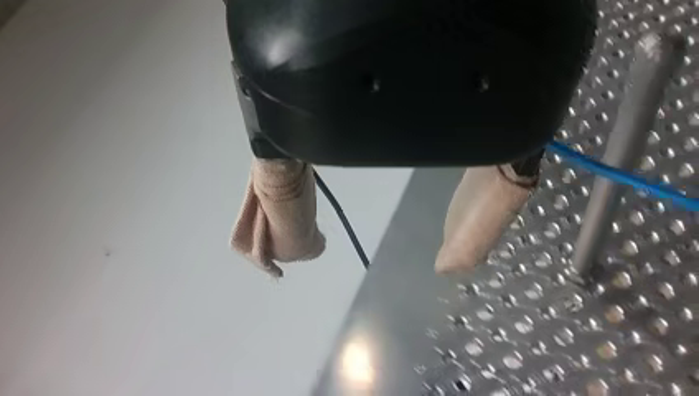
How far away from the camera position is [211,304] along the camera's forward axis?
3.702 ft

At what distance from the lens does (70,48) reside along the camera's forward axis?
5.786 feet

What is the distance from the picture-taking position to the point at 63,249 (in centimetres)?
129.4

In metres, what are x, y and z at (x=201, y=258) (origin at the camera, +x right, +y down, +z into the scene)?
(-0.364, 0.106, 1.192)

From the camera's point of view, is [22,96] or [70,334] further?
[22,96]

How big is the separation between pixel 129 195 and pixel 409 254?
122.1cm

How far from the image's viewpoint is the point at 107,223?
1306 millimetres

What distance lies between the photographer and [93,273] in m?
1.236

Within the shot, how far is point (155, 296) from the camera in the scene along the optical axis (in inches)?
45.87

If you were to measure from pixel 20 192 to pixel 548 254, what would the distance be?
1583mm

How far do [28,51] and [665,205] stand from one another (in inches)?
83.80

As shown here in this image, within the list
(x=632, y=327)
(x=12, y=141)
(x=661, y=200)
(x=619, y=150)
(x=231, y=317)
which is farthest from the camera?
(x=12, y=141)

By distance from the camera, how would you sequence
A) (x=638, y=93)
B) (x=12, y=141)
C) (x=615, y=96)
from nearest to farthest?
1. (x=638, y=93)
2. (x=615, y=96)
3. (x=12, y=141)

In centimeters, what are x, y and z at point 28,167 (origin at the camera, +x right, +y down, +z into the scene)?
(-97.0, -13.7, 149.3)

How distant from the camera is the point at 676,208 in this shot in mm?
279

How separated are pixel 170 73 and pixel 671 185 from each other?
1.535 meters

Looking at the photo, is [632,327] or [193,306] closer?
[632,327]

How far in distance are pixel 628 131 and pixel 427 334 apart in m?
0.148

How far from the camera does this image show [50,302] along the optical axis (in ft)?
3.990

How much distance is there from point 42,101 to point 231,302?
1.076 meters

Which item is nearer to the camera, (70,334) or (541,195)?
(541,195)

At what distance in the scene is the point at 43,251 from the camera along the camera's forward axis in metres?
1.308

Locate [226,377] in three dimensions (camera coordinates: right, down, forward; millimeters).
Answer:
(-267, 339, 1042)
